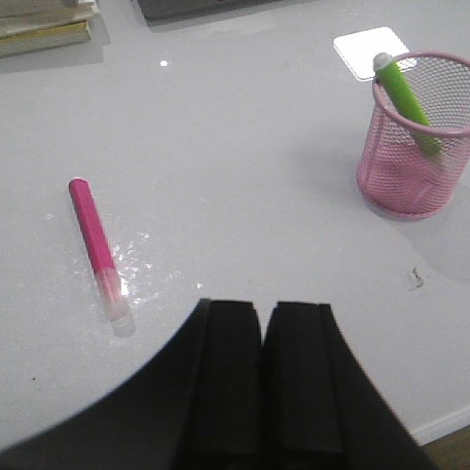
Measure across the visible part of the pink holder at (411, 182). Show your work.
Physical size ≈ 12.3 cm
Edge pixels: (376, 204), (459, 58)
Apparent size = √((459 − 376)² + (204 − 58)²) = 168 px
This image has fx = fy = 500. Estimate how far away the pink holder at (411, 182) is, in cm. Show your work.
Depth = focal length × physical size / apparent size = 500 × 12.3 / 168 = 36.6 cm
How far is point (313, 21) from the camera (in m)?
0.567
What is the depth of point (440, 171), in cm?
36.6
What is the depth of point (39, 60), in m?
0.524
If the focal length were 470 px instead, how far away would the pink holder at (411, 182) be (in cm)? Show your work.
Depth = focal length × physical size / apparent size = 470 × 12.3 / 168 = 34.4 cm
